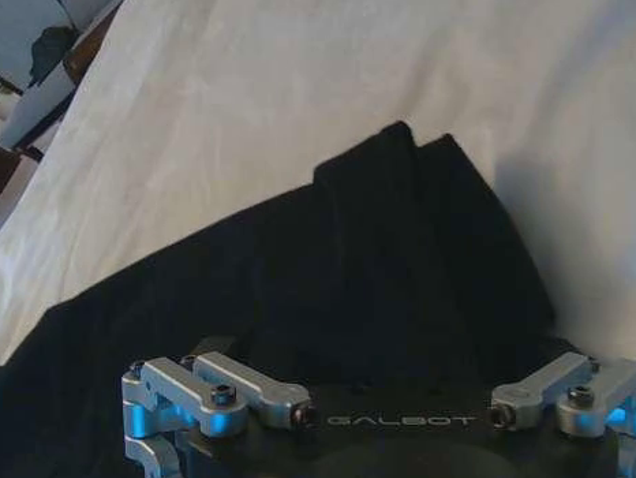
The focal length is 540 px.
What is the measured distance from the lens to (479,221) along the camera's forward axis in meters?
0.20

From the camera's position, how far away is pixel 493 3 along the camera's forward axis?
0.29 metres

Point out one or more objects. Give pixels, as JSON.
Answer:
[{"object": "black fabric", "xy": [269, 282]}]

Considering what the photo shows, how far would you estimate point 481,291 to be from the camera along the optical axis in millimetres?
194

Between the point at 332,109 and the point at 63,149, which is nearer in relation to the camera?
the point at 332,109

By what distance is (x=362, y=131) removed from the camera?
321 millimetres

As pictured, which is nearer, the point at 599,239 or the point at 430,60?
the point at 599,239

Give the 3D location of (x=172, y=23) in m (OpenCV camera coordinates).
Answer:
(-0.191, -0.285, 0.707)

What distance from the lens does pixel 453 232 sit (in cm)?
20.6

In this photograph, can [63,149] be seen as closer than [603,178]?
No

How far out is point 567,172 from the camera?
0.20 metres

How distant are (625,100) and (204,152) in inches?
13.04

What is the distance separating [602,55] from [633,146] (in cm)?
5.6

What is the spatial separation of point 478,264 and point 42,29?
4297 mm

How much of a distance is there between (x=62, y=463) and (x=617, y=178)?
12.16 inches

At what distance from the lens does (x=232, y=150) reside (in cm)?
41.9

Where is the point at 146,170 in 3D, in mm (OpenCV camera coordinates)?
(-158, -65, 506)

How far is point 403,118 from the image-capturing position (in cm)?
30.1
